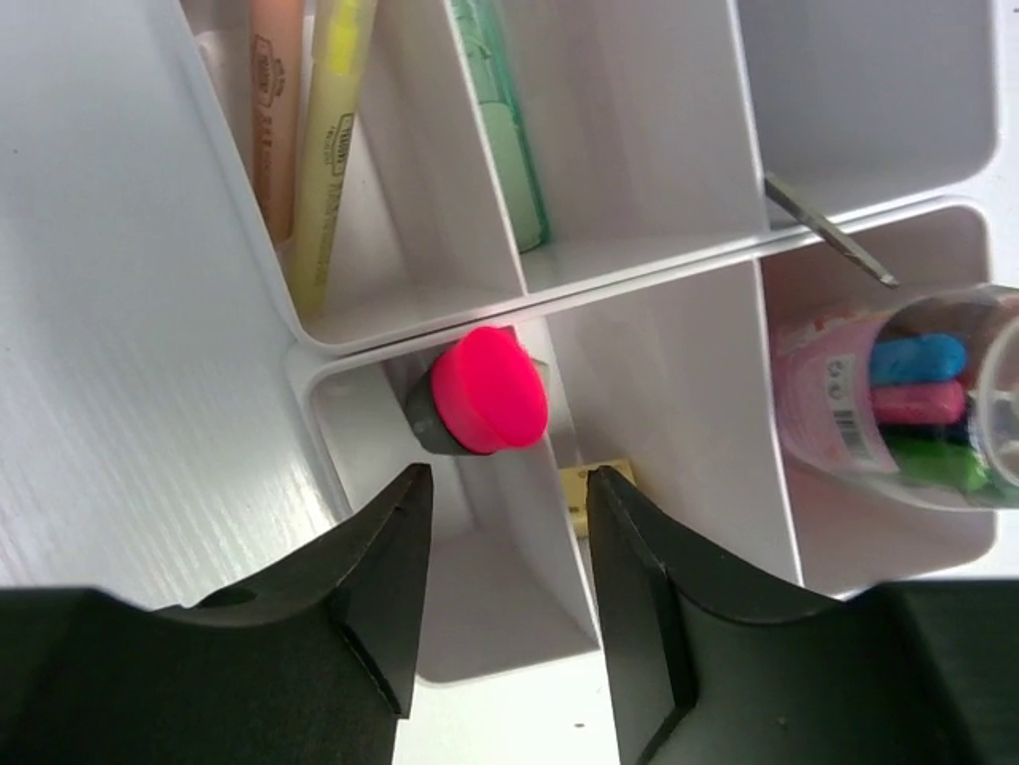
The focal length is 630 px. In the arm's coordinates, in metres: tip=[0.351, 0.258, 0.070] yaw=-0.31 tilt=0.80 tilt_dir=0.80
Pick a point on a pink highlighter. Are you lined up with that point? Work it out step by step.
Pink highlighter: at (929, 402)
Going straight down, the gripper lands at: (412, 416)
Gap right in the image ≈ 0.062 m
Gap up in the image ≈ 0.023 m
Image right, in the arm's axes = (cos(yaw), sin(yaw)) = (cos(-0.31), sin(-0.31)) = (0.952, -0.305)
Image up, in the arm's axes = (-sin(yaw), cos(yaw)) = (0.305, 0.952)
Move = gap right · image right + gap up · image up = 0.062 · (0.952, -0.305) + 0.023 · (0.305, 0.952) = (0.066, 0.003) m
New position = tip + move = (0.351, 0.258) + (0.066, 0.003) = (0.417, 0.261) m
Distance to move = √(0.066² + 0.003²) = 0.066 m
Lined up (within 0.02 m)? 0.066 ≥ 0.02, so no
